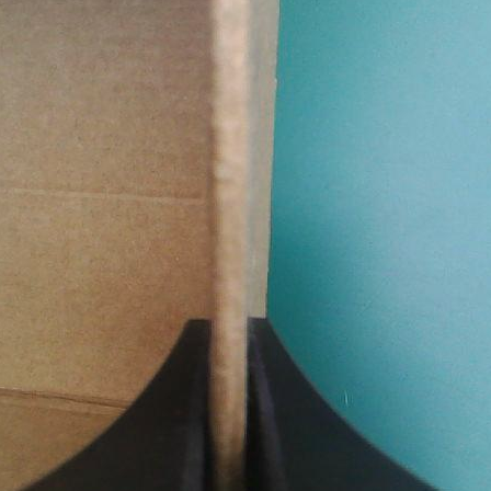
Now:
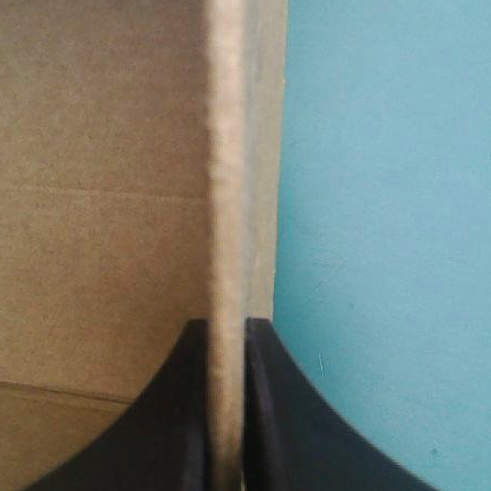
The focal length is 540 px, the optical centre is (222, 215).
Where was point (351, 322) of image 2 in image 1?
[378, 357]
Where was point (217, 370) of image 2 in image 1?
moved
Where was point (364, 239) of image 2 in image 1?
[395, 275]
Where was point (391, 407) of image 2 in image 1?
[416, 446]
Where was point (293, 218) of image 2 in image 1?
[325, 251]
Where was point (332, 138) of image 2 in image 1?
[368, 175]
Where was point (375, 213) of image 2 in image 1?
[407, 249]
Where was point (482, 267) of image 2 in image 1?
out of view
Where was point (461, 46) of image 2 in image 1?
out of view
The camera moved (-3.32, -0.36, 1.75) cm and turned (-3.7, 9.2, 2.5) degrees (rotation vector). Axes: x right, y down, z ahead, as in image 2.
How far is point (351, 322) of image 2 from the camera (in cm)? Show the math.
Same point in image 1: (378, 357)
Lens distortion: small
With the camera's turn undone = (378, 357) rotated by (3.7, -9.2, -2.5) degrees = (291, 312)
Disparity in x = 291 - 351 = -60 px
Pixels from centre = 291 - 222 = 69 px
Depth = (focal length * move right - pixels from centre * move ahead) / disparity = (540 * (-3.32) - 69 * 1.75) / (-60) = (-1792.8 - 120.75) / (-60) = -1913.55 / (-60) = 31.9 cm
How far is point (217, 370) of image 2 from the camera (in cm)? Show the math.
Same point in image 1: it moved, so can't triangulate
Estimated depth: about 9.9 cm
